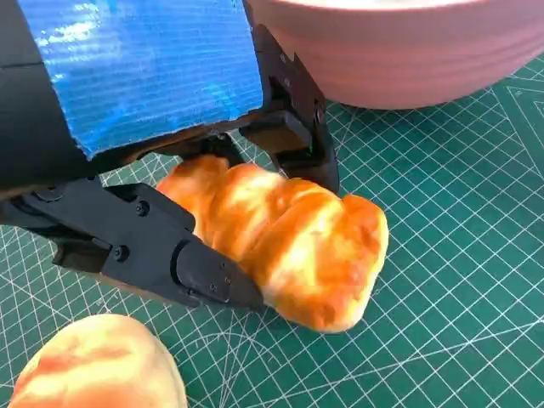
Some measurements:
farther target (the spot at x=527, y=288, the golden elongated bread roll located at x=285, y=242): the spot at x=527, y=288
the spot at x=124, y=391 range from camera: 11.6 centimetres
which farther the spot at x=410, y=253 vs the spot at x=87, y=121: the spot at x=410, y=253
